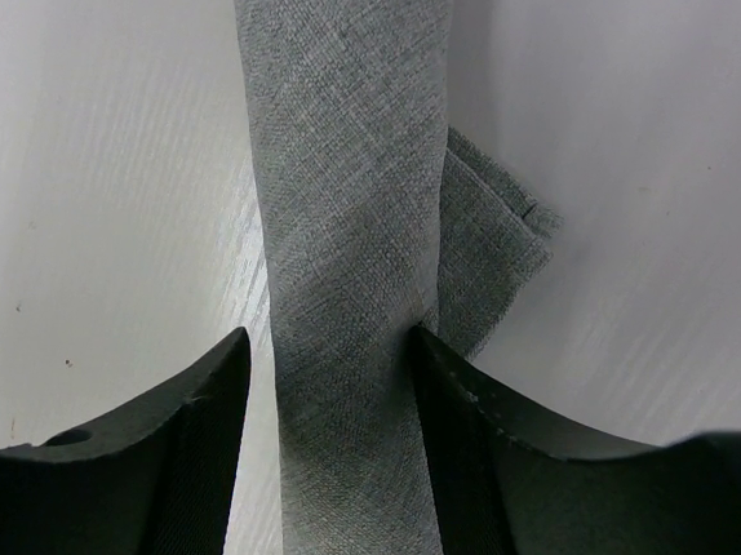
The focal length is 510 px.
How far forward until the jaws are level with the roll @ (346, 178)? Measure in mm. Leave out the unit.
10
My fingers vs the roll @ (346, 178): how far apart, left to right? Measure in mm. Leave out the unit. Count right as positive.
4
